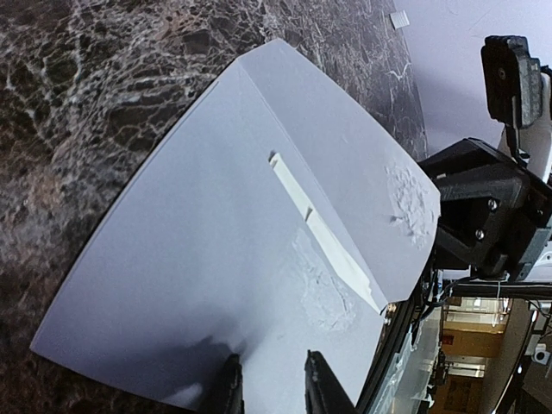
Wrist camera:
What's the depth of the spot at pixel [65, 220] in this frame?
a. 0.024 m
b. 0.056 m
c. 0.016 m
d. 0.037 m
b. 0.056 m
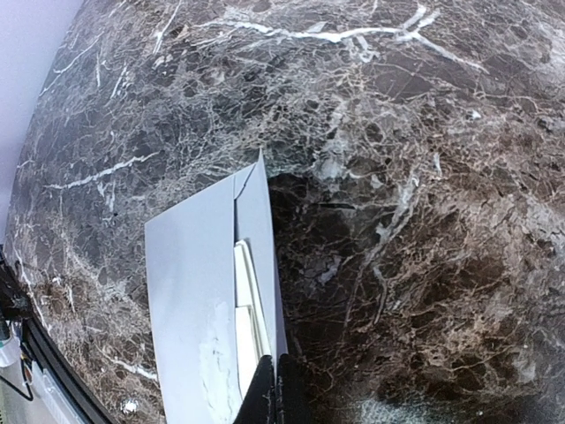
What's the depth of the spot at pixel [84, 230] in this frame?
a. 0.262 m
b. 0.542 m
a. 0.262 m
